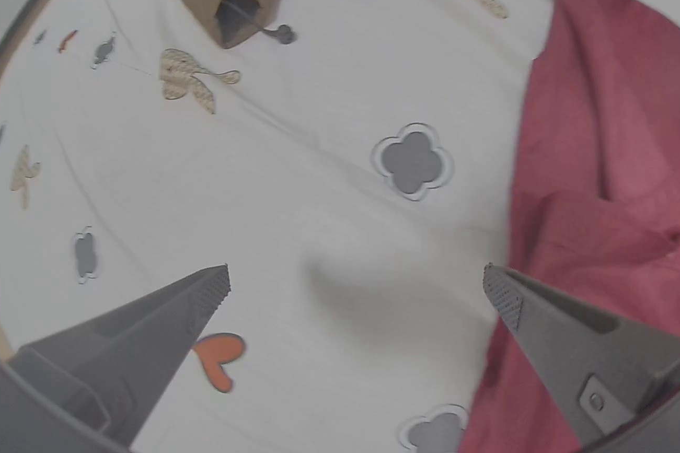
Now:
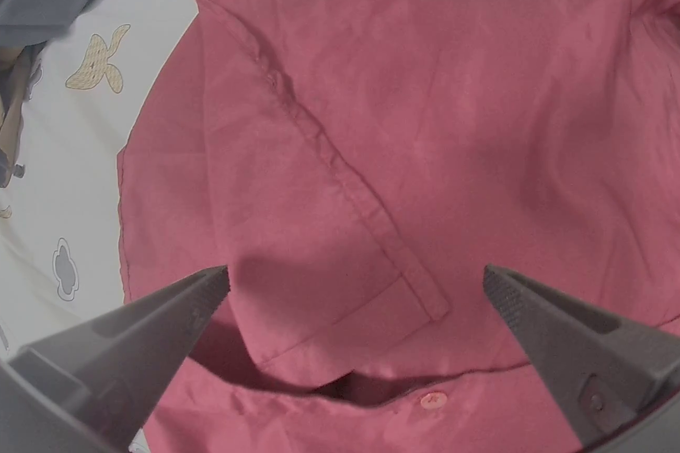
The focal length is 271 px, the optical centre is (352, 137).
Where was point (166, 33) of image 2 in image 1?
out of view
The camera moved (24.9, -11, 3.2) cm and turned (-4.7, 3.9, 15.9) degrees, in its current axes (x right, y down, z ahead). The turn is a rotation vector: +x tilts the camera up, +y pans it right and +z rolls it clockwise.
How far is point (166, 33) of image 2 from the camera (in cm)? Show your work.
In image 1: out of view, so can't triangulate
Depth ≈ 16.4 cm
